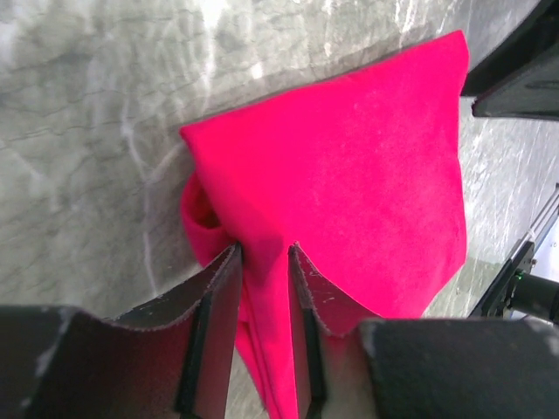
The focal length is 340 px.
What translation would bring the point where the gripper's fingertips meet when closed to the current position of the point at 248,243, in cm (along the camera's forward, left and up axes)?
(1.2, 0.8, 0.3)

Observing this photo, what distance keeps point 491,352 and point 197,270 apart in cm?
15.3

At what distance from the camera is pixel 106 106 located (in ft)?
0.42

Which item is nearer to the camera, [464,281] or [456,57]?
[456,57]

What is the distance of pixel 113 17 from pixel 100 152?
0.05 m

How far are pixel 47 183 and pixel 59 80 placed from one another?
1.44 inches

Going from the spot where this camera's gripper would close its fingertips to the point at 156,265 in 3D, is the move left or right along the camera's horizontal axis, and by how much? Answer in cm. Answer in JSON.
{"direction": "left", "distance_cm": 5.0}

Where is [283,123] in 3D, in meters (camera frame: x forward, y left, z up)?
(0.167, -0.003, 0.043)

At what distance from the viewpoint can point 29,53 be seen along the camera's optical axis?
11.2 cm

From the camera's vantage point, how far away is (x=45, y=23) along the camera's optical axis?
11.3 centimetres

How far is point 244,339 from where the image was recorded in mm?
185

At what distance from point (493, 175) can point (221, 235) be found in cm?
39.7

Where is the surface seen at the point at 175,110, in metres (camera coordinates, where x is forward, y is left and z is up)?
(0.147, 0.044, 0.044)

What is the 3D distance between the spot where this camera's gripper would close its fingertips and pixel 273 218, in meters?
0.03

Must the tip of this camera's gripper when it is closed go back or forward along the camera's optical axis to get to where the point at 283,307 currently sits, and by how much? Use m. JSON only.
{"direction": "forward", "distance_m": 0.034}

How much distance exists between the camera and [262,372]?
193mm

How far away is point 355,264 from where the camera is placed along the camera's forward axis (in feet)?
0.72

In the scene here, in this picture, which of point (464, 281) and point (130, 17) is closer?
point (130, 17)

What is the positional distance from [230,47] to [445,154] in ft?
0.64

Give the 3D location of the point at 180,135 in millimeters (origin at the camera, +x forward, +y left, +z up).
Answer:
(148, 42, 33)

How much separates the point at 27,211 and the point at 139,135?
0.05 meters

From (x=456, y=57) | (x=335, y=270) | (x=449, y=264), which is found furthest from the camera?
(x=449, y=264)

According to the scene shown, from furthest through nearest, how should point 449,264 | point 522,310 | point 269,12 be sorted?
1. point 522,310
2. point 449,264
3. point 269,12

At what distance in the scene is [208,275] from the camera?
10.5 centimetres

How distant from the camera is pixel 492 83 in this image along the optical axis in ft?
0.89

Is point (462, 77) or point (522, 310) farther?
point (522, 310)

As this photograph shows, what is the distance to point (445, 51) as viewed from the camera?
0.786ft
